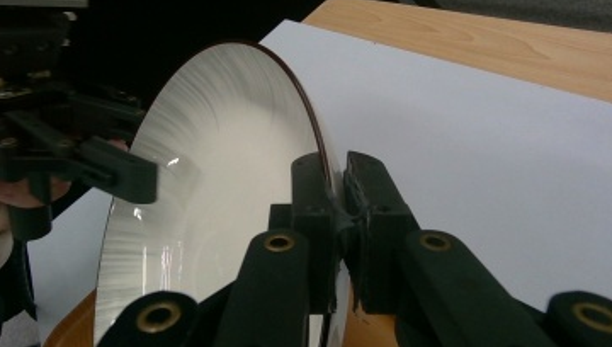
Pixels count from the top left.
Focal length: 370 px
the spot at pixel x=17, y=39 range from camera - 199 mm.
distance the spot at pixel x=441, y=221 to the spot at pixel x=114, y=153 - 224 mm.
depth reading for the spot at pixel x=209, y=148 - 195 mm.
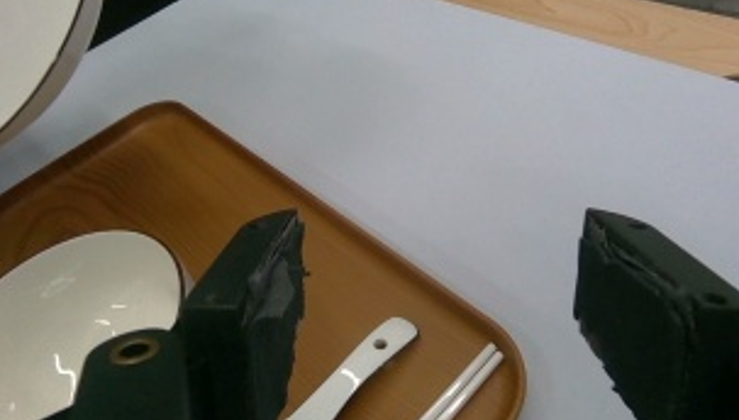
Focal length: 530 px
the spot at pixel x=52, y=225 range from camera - 378 mm.
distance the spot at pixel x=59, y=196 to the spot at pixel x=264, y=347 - 389 mm.
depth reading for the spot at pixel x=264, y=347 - 75 mm.
